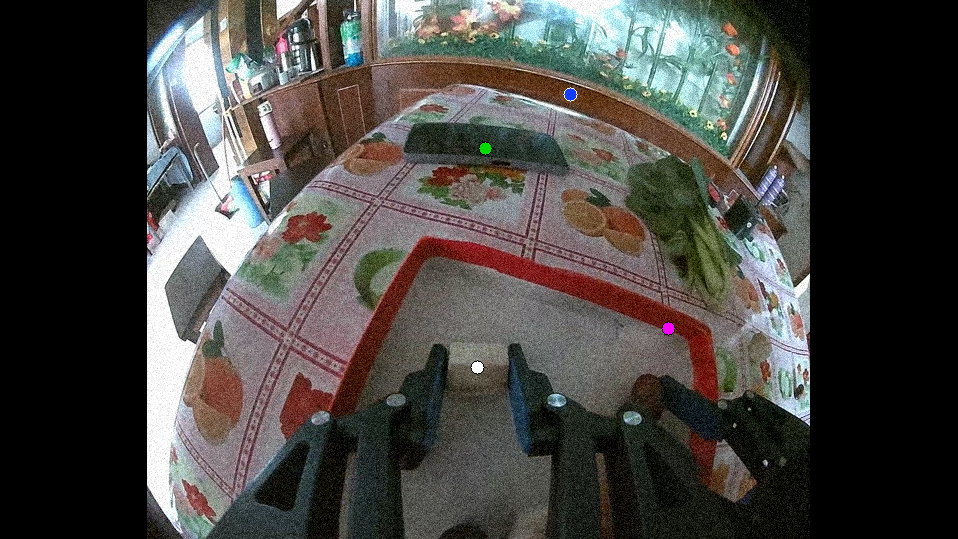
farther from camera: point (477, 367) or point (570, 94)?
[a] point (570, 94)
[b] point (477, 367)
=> [a]
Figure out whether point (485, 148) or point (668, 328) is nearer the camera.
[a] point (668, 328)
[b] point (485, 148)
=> [a]
